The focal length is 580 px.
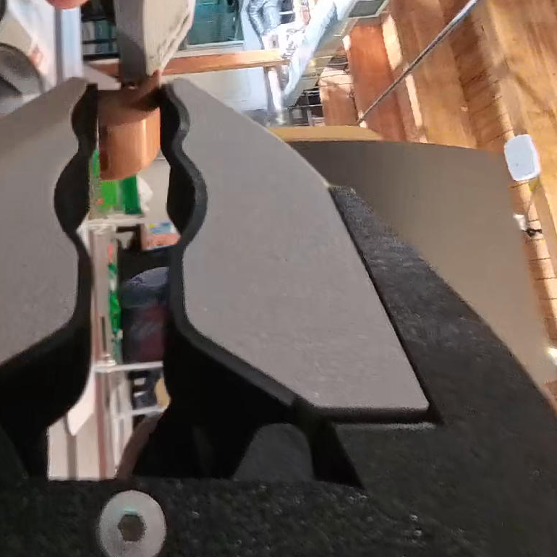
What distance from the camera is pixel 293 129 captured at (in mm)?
675

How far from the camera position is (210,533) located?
0.189ft

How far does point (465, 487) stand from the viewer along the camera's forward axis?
0.071 meters

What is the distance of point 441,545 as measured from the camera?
0.204 ft

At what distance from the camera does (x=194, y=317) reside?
7.7cm

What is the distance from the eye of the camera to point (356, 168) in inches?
27.52

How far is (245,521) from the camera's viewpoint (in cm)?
5.9
